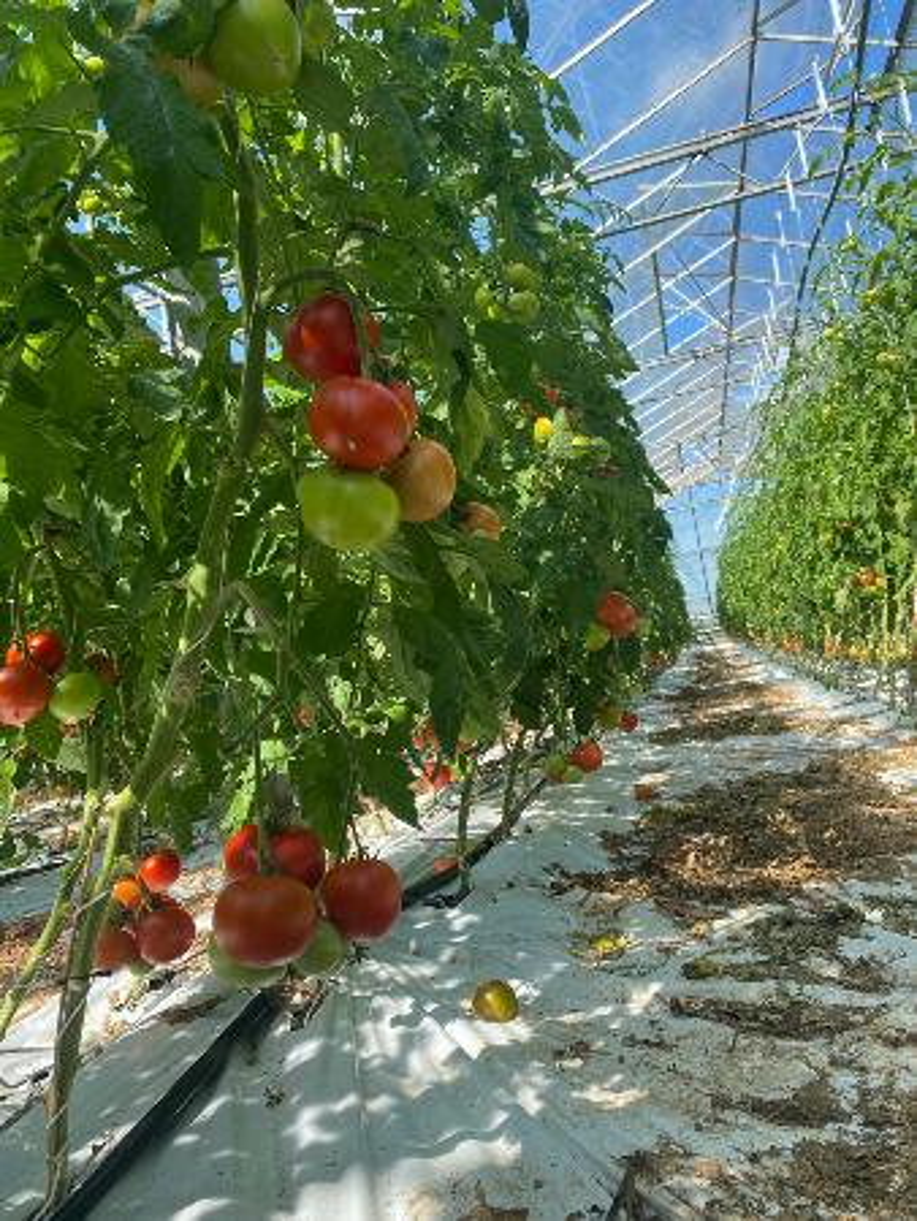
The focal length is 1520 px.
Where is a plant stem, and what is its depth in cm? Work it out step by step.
Location: (183, 668)
Edge pixels: (44, 1214), (231, 123)
Apparent size = √((231 - 44)² + (1214 - 123)²) = 1107 px
Real size ≈ 87.8 cm
Depth = focal length · real size / apparent size = 1520 · 87.8 / 1107 = 120.6 cm
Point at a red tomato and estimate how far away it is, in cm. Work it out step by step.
Location: (264, 921)
Edge pixels: (215, 929), (316, 913)
Apparent size = √((316 - 215)² + (929 - 913)²) = 102 px
Real size ≈ 7.9 cm
Depth = focal length · real size / apparent size = 1520 · 7.9 / 102 = 117.7 cm
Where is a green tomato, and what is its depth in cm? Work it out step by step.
Location: (348, 508)
Edge pixels: (297, 489), (397, 527)
Apparent size = √((397 - 297)² + (527 - 489)²) = 107 px
Real size ≈ 7.5 cm
Depth = focal length · real size / apparent size = 1520 · 7.5 / 107 = 106.5 cm
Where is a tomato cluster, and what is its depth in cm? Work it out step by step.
Location: (362, 435)
Edge pixels: (318, 297), (389, 538)
Apparent size = √((389 - 318)² + (538 - 297)²) = 251 px
Real size ≈ 17.7 cm
Depth = focal length · real size / apparent size = 1520 · 17.7 / 251 = 107.2 cm
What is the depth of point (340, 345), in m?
1.137
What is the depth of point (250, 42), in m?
0.992
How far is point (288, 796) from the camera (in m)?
1.346
